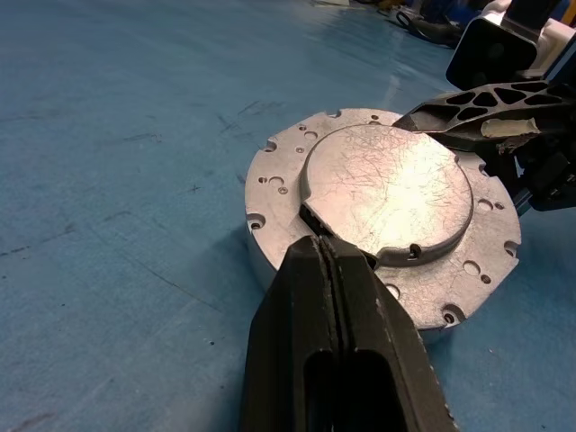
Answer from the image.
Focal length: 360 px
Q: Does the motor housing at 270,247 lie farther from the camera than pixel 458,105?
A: no
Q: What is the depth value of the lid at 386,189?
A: The camera is separated from the lid at 386,189 by 11.1 cm.
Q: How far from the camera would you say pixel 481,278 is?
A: The z-distance from the camera to pixel 481,278 is 10.3 cm.
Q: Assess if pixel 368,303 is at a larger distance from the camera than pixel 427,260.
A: no
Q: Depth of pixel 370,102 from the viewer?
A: From the viewpoint of this photo, pixel 370,102 is 33.5 cm away.
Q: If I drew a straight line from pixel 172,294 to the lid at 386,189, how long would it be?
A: Pixel 172,294 and the lid at 386,189 sit about 7.8 cm from each other.
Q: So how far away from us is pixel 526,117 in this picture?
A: The distance between the lens and pixel 526,117 is 13.3 cm.
